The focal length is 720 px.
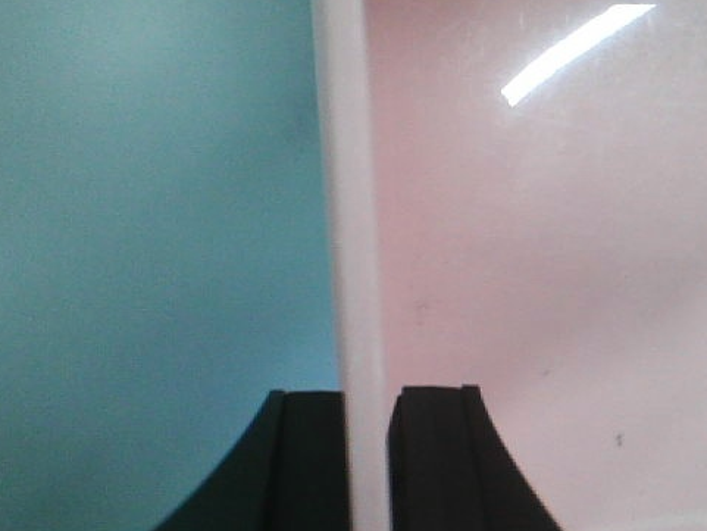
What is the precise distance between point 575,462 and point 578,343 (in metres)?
0.047

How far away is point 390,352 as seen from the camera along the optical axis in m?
0.194

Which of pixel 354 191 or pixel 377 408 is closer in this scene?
pixel 377 408

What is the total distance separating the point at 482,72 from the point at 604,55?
33mm

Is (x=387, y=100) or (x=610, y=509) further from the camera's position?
(x=610, y=509)

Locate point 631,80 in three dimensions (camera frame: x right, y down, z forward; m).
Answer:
(0.078, -0.052, 0.204)

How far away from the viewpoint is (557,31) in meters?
0.195

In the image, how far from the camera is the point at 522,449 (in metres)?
0.204

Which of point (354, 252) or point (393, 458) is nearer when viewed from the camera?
point (393, 458)

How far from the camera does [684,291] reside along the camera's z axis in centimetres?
25.8

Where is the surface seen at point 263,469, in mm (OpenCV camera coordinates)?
(-11, 25, 90)

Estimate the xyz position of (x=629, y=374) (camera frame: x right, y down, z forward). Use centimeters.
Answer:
(8.8, 3.5, 23.3)

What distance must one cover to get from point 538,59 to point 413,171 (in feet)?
0.174

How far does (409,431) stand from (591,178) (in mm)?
174

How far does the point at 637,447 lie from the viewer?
219mm

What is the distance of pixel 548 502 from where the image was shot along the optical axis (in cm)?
20.7

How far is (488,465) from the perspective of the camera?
9.0cm

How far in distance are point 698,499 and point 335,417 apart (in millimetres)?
164

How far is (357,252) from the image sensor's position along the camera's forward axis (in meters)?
0.152

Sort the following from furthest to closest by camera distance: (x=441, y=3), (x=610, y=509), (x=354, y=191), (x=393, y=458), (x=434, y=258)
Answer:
(x=434, y=258), (x=610, y=509), (x=441, y=3), (x=354, y=191), (x=393, y=458)

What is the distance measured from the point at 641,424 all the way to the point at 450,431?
0.149m

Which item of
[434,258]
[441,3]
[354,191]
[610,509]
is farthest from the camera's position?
[434,258]

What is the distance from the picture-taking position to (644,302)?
255 millimetres
